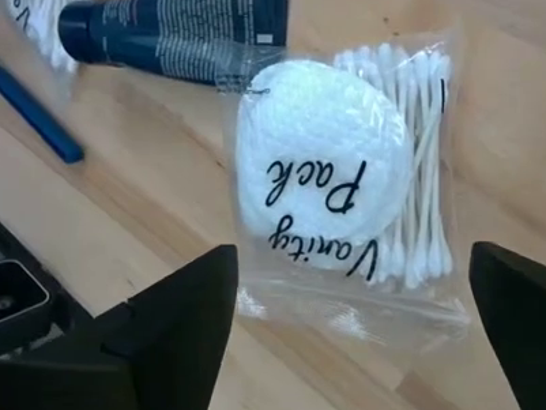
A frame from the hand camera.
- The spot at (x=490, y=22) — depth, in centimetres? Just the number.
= 13.1
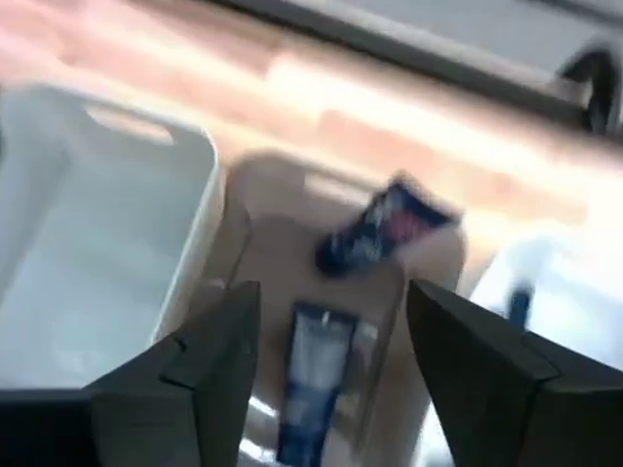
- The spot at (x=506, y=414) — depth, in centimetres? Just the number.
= 7.2
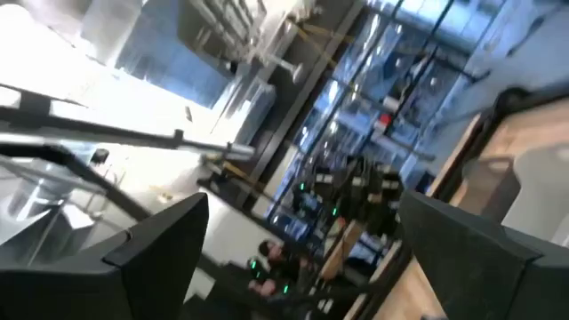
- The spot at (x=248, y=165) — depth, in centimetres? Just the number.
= 479.5
